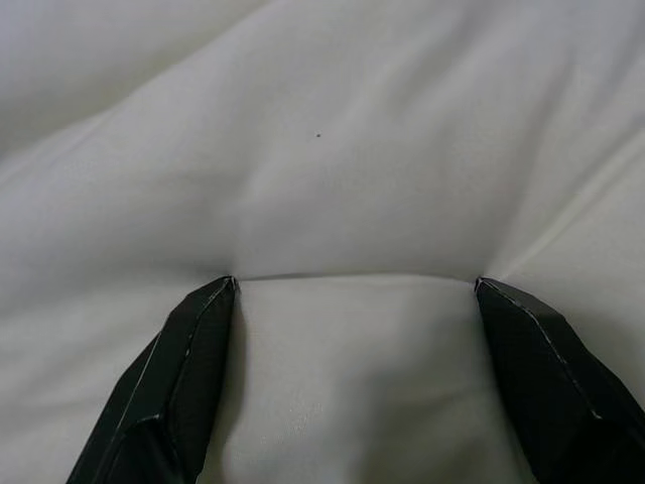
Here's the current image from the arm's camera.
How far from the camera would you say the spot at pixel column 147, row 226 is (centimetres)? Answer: Its depth is about 9.5 cm.
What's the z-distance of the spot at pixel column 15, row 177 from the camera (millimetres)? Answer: Approximately 102 mm.
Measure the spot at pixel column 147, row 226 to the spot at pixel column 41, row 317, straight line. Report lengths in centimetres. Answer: I get 3.7 cm.
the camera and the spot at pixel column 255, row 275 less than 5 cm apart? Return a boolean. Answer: false
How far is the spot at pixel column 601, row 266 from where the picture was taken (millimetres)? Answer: About 99 mm.
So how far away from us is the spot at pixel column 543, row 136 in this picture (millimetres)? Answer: The camera is 102 mm from the spot at pixel column 543, row 136.
